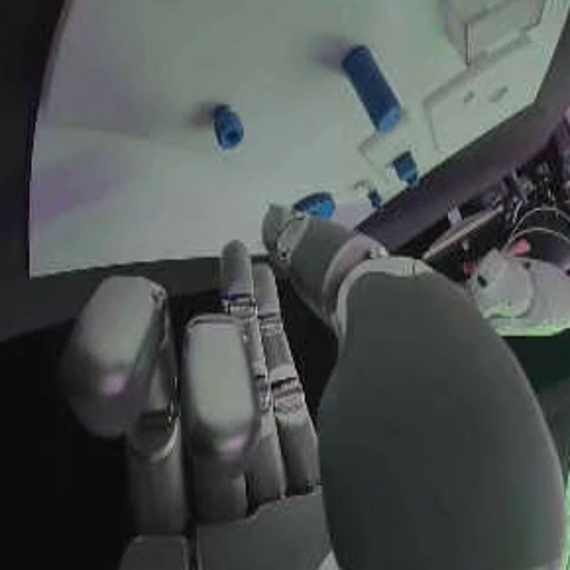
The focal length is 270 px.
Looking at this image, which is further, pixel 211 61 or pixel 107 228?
pixel 107 228

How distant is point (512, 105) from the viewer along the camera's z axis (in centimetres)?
22.5

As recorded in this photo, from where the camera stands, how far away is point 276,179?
0.209 metres

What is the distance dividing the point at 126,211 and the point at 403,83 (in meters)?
0.200

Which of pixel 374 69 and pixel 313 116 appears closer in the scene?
pixel 374 69

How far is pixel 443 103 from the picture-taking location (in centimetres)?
18.7

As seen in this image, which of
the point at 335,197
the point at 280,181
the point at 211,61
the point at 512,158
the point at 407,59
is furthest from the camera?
the point at 512,158

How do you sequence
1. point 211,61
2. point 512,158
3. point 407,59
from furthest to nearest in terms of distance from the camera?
point 512,158
point 407,59
point 211,61

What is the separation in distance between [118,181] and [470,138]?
377 millimetres

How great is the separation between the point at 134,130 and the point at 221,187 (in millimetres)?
78

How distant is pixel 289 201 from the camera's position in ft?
0.832

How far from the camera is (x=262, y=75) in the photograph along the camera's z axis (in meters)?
0.122

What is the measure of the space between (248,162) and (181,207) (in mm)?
53

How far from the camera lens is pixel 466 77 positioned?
0.544 ft

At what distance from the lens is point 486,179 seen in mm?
502

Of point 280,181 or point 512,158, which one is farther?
point 512,158

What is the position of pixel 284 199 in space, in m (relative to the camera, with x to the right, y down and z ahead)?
(-0.002, -0.064, 0.245)

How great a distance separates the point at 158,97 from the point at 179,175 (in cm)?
5.3

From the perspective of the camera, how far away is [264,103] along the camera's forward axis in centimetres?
13.8

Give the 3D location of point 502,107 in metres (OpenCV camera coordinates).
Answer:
(0.245, -0.185, 0.224)

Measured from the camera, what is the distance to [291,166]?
0.666 feet

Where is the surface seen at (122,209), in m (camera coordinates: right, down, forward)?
(-0.102, -0.040, 0.151)
